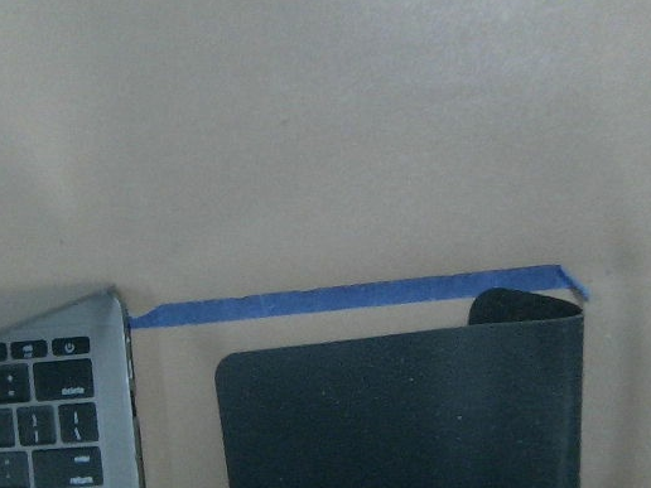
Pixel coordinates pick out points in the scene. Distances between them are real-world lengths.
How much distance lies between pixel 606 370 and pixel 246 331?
0.475ft

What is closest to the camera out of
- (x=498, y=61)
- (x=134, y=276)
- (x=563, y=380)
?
(x=563, y=380)

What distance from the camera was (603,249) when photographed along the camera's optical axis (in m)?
0.23

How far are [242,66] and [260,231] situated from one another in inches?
2.71

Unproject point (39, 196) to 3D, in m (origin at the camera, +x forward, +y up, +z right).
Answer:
(0.257, 0.021, -0.124)

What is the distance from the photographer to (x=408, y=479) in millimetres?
229

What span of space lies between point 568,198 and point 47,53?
0.743 feet

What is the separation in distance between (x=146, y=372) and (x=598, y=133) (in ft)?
0.69

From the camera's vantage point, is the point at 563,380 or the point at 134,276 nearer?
the point at 563,380

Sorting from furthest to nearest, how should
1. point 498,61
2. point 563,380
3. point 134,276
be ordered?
point 134,276, point 498,61, point 563,380

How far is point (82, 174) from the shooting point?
0.834 ft

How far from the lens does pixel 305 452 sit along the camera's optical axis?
23.7 centimetres

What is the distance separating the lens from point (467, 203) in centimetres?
23.2

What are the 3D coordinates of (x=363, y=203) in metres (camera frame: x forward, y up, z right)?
(0.238, 0.016, 0.016)

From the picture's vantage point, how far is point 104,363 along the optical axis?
9.62 inches

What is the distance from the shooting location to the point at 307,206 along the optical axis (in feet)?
0.79

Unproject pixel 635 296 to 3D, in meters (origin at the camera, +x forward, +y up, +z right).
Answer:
(0.223, -0.021, 0.120)

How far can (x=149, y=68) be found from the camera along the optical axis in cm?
25.0

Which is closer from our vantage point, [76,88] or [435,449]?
[435,449]

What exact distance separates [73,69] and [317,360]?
16.2cm

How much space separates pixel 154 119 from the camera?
25.0 cm

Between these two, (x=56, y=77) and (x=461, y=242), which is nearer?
(x=461, y=242)

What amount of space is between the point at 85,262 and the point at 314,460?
5.06 inches
